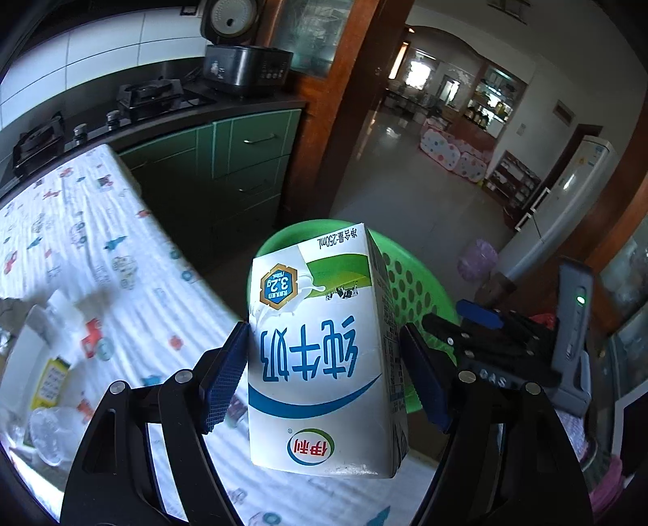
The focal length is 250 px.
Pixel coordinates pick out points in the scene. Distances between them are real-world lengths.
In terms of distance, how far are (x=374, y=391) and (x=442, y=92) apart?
5407 mm

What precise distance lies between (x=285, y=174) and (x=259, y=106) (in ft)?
1.471

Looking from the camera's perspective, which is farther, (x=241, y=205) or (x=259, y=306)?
(x=241, y=205)

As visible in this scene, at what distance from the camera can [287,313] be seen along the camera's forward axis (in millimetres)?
110

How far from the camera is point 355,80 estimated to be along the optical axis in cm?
75.9

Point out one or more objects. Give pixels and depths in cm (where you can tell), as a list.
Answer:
- milk carton (320, 356): 9.4 cm
- bench (101, 251)

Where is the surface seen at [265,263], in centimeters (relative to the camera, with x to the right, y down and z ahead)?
(-3.2, 0.1, 13.0)

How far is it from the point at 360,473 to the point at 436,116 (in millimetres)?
5504

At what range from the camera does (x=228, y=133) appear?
66.3 centimetres

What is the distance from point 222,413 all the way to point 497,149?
14.400 feet

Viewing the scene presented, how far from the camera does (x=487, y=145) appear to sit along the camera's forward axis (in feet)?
10.821

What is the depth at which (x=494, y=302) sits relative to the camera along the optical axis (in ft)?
4.351

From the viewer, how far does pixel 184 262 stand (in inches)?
8.97

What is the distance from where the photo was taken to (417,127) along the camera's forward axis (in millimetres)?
4361

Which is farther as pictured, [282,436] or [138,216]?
[138,216]

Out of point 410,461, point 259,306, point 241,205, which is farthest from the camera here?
point 241,205

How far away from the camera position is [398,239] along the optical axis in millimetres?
1680

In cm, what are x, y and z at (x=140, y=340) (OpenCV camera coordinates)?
(-15.9, 6.8, 16.2)
